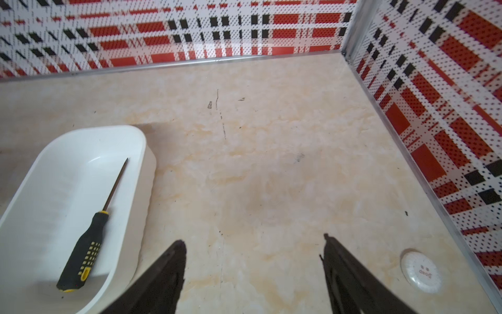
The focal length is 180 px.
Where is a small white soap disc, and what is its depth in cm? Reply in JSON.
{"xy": [420, 267], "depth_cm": 24.4}
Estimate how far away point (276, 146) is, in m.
0.358
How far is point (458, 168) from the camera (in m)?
0.310
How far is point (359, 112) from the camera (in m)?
0.401
